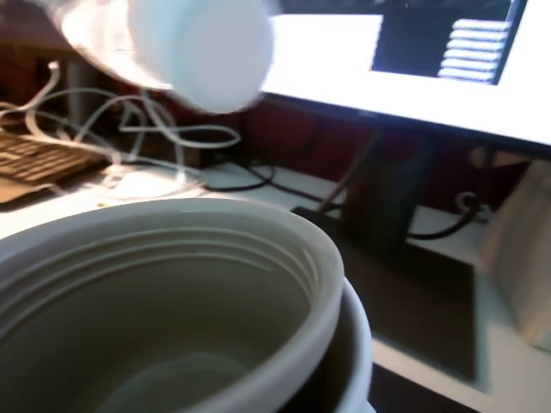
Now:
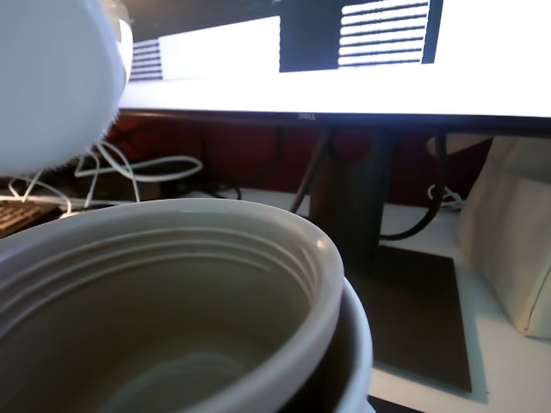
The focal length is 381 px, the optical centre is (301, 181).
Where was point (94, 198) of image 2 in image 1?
[139, 154]
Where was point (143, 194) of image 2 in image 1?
[190, 157]
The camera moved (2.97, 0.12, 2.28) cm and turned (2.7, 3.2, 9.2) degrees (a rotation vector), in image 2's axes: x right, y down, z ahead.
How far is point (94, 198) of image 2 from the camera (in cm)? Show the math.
In image 1: (139, 154)
Lens distortion: too large to triangulate
Depth by eye ≈ 49.8 cm
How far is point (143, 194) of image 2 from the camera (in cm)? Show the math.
In image 1: (190, 157)
Lens distortion: too large to triangulate
Depth by eye ≈ 51.1 cm
